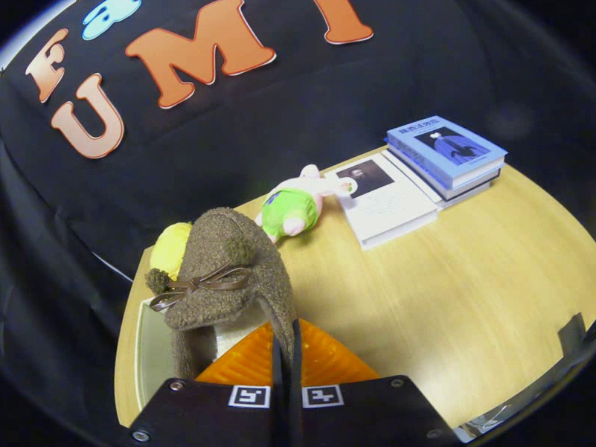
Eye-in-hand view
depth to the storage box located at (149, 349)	258 mm
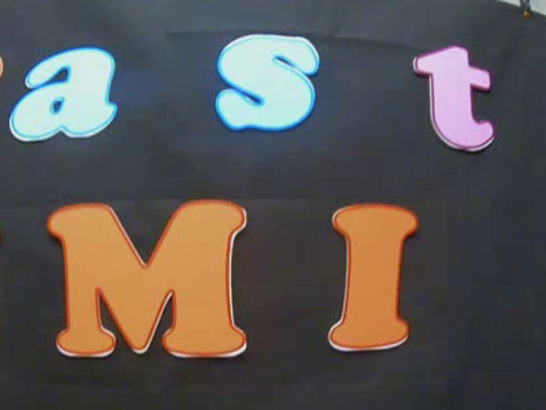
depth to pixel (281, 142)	852 mm
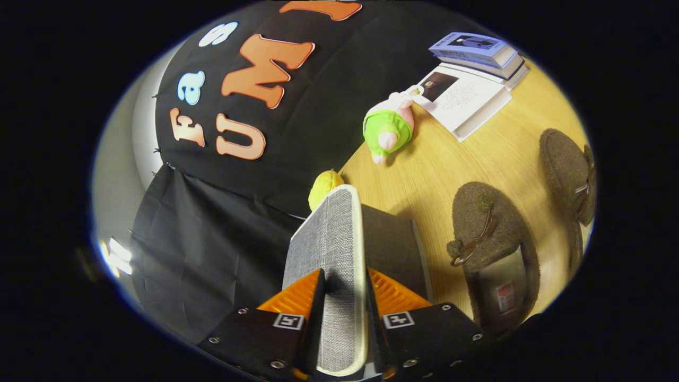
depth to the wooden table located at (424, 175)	313 mm
